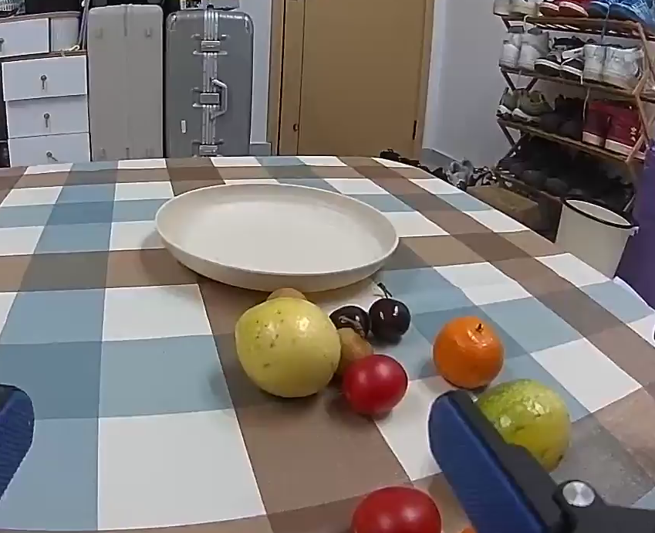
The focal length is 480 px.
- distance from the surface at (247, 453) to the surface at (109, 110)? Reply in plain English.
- roughly 6.8ft
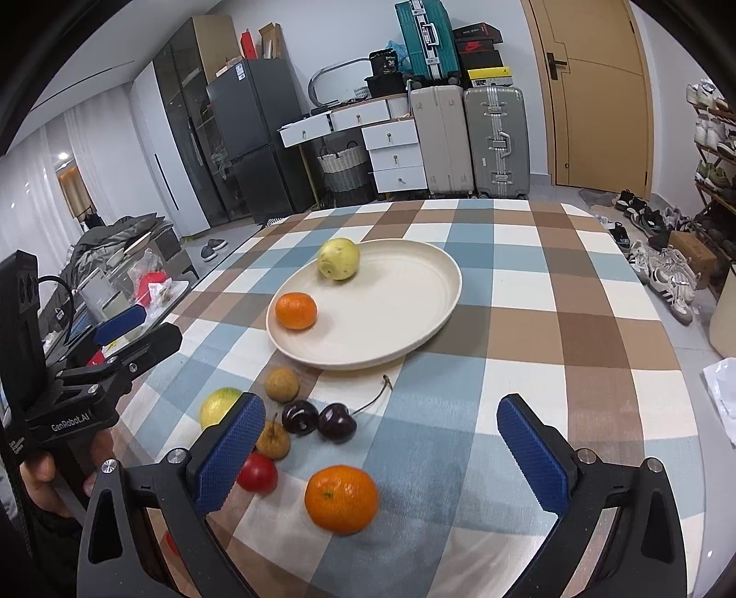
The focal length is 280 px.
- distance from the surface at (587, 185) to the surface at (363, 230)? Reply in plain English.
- roughly 8.1ft
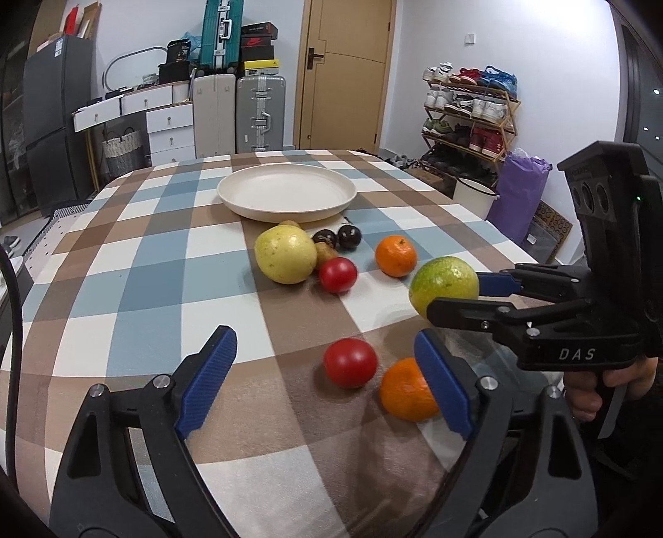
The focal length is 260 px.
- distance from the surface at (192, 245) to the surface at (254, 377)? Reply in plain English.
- roughly 0.7ft
